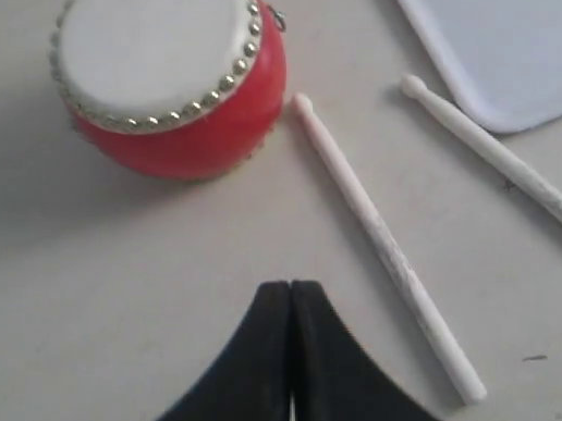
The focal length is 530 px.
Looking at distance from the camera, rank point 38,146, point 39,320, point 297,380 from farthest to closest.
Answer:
point 38,146, point 39,320, point 297,380

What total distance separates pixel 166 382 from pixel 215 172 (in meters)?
0.135

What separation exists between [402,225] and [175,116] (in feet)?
0.532

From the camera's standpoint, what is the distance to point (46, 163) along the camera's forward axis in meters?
0.402

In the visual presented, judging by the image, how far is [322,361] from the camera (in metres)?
0.084

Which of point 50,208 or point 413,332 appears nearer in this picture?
point 413,332

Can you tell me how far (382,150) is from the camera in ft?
1.206

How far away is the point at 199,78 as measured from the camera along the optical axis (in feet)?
0.934

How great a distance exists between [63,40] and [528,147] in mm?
297

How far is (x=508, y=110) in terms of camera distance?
1.190 feet

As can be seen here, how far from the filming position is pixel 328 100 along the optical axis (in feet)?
1.262

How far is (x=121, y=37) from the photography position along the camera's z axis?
11.73 inches

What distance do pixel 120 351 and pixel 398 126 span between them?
238 millimetres

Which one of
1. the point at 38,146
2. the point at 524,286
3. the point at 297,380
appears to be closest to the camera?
the point at 297,380

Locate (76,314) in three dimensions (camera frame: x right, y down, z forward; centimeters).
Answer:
(-13.6, 6.9, 36.5)

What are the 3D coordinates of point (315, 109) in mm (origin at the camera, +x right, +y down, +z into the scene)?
(25, -73, 384)

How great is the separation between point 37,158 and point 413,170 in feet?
0.904

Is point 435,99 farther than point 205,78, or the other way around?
point 435,99

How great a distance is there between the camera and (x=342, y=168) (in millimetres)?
365

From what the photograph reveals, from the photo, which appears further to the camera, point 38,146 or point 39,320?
point 38,146

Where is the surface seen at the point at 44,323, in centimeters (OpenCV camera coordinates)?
(-15.8, 7.5, 36.7)

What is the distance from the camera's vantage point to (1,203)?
15.63 inches

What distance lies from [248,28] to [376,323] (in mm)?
192
